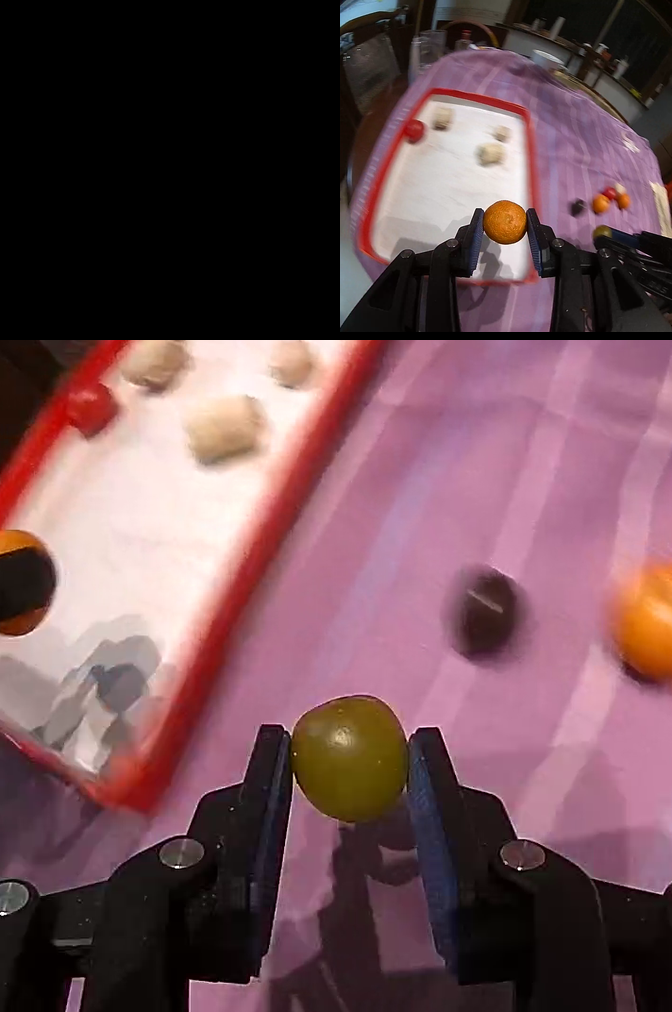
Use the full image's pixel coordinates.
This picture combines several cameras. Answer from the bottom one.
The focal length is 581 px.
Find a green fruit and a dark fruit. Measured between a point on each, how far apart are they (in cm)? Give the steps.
Green fruit: pixel (353, 759), depth ~ 11.6 cm
Dark fruit: pixel (483, 615), depth ~ 17.4 cm
Gap across the image ~ 4.9 cm
Depth gap = 17.4 - 11.6 = 5.8 cm
Distance = sqrt(gap across the image**2 + depth gap**2) = sqrt(4.9**2 + 5.8**2) = 7.6 cm
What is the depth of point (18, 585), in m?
0.149
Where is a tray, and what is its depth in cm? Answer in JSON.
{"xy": [343, 394], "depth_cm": 25.0}
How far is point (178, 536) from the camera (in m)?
0.263
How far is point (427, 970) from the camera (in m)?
0.143
